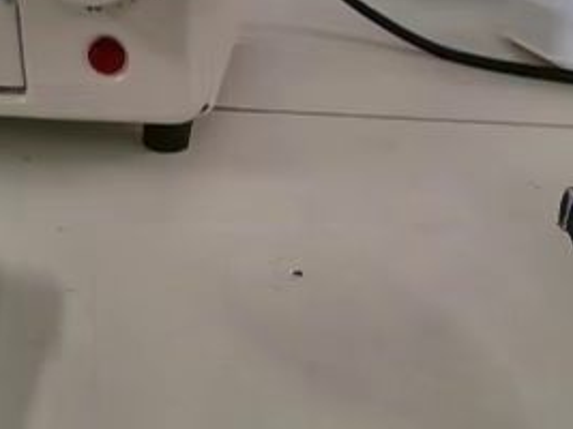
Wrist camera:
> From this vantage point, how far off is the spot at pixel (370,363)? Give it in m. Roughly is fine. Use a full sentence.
The camera sees the spot at pixel (370,363) at a depth of 0.21 meters.
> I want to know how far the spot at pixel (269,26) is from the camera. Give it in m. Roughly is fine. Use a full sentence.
Looking through the camera, the spot at pixel (269,26) is about 0.45 meters away.
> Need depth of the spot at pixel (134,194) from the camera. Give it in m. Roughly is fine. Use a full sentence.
The distance between the lens and the spot at pixel (134,194) is 0.29 meters.
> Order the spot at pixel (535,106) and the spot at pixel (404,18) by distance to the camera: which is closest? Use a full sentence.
Comparing the spot at pixel (535,106) with the spot at pixel (404,18), the nearer to the camera is the spot at pixel (535,106).
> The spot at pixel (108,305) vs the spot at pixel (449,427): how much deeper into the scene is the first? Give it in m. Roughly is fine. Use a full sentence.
Along the optical axis, the spot at pixel (108,305) is offset behind the spot at pixel (449,427) by 0.04 meters.
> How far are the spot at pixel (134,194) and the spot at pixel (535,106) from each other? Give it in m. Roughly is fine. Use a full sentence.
The estimated distance from the spot at pixel (535,106) to the spot at pixel (134,194) is 0.18 meters.
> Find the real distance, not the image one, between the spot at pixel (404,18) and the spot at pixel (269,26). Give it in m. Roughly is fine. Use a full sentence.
The estimated distance from the spot at pixel (269,26) to the spot at pixel (404,18) is 0.08 meters.
